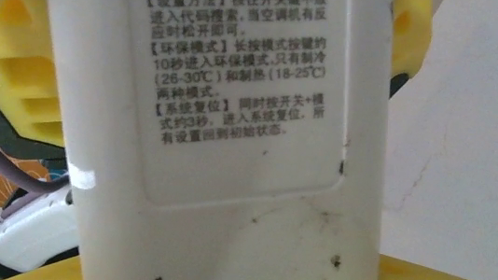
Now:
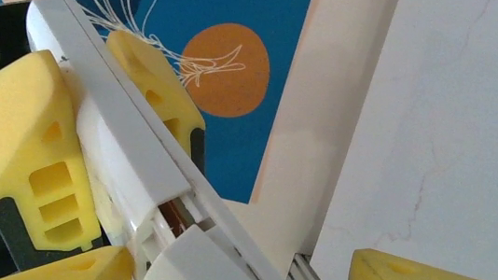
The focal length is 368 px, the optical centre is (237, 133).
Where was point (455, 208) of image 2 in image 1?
[450, 191]
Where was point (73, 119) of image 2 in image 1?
moved
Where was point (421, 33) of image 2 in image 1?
[466, 20]
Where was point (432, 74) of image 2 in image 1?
[465, 63]
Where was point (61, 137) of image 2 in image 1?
moved
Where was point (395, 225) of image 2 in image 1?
[391, 197]
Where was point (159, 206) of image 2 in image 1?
moved
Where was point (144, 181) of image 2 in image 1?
moved
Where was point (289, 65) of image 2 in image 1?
hidden
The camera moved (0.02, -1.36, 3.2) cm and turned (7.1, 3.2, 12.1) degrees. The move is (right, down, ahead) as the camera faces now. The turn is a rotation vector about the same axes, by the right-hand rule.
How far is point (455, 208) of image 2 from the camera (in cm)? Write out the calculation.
Same point in image 1: (450, 191)
Lens distortion: small
With the camera's turn undone = (450, 191) rotated by (-7.1, -3.2, -12.1) degrees = (439, 192)
Parallax in x = 439 - 455 = -16 px
Pixels from centre = 439 - 237 = 202 px
Depth = (focal length * move right - pixels from centre * move ahead) / parallax = (368 * 0.02 - 202 * 3.2) / (-16) = (7.36 - 646.4) / (-16) = -639.04 / (-16) = 39.9 cm
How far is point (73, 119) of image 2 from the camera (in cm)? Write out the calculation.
Same point in image 1: it moved, so can't triangulate
Estimated depth ≈ 9.2 cm
